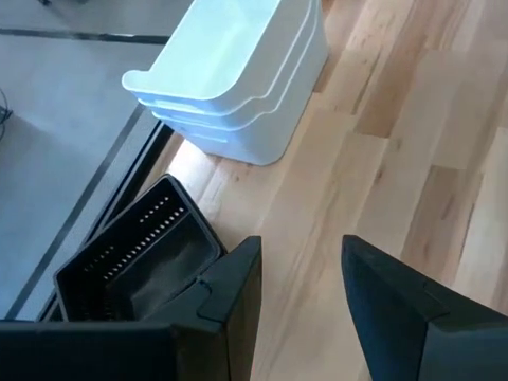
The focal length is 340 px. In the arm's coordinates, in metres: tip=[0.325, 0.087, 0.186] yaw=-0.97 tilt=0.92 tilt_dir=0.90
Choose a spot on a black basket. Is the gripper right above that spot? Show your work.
Black basket: pixel (140, 254)
Where the gripper would land: (379, 332)
Gap right in the picture ≈ -0.246 m
Gap up in the picture ≈ 0.091 m
Picture right, in the arm's axes = (cos(yaw), sin(yaw)) = (cos(-0.97), sin(-0.97)) = (0.565, -0.825)
Picture up, in the arm's axes = (-sin(yaw), cos(yaw)) = (0.825, 0.565)
Move = gap right * picture right + gap up * picture up = -0.246 * (0.565, -0.825) + 0.091 * (0.825, 0.565) = (-0.064, 0.254) m
New position = tip + move = (0.325, 0.087) + (-0.064, 0.254) = (0.261, 0.341) m
Length of the move = sqrt((-0.064)^2 + 0.254^2) = 0.262 m
Lined up (within 0.02 m)? 0.262 >= 0.02, so no
